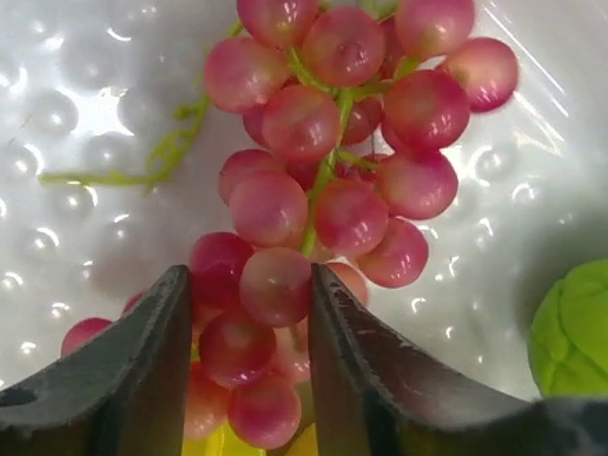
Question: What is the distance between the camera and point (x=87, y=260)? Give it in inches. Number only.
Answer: 7.0

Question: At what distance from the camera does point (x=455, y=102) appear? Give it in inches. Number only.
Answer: 5.2

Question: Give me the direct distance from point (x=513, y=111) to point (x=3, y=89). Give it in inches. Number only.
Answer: 5.7

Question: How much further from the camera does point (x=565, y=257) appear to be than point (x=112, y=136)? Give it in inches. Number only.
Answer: 1.5

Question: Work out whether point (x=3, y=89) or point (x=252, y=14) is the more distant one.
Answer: point (x=3, y=89)

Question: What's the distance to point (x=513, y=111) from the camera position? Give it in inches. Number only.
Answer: 7.0

